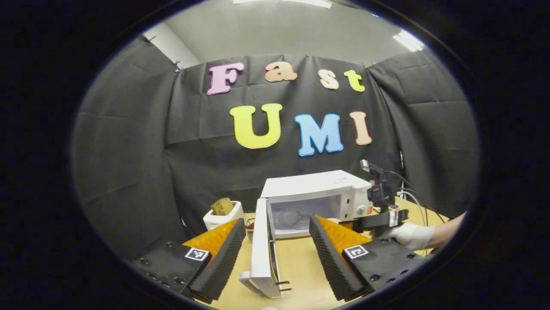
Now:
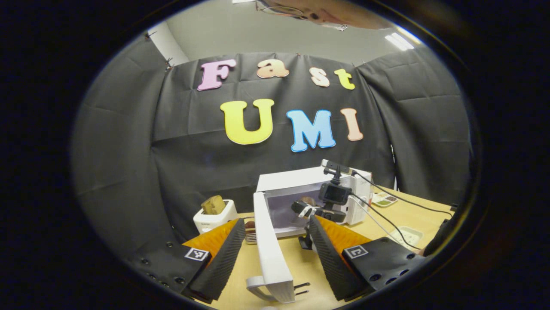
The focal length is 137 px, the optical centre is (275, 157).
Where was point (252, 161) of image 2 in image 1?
[261, 164]
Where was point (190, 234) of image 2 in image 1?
[199, 232]
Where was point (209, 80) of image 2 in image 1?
[218, 84]
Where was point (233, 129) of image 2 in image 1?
[243, 134]
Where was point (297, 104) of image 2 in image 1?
[306, 108]
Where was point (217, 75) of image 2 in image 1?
[226, 79]
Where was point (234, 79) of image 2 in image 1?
[242, 82]
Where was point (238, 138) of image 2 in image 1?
[247, 142]
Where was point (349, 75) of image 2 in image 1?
[359, 77]
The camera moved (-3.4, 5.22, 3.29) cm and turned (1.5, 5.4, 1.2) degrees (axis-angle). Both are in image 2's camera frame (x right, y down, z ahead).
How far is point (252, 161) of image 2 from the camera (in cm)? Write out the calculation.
Match in image 1: (261, 164)
Lens distortion: small
With the camera's turn undone = (261, 164) rotated by (-1.5, -5.4, -1.2) degrees = (248, 168)
Parallax in y = 168 - 161 = 7 px, too small to triangulate
Estimated depth: about 82.5 cm
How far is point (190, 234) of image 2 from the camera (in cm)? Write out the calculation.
Match in image 1: (199, 232)
Lens distortion: too large to triangulate
Estimated depth: about 69.9 cm
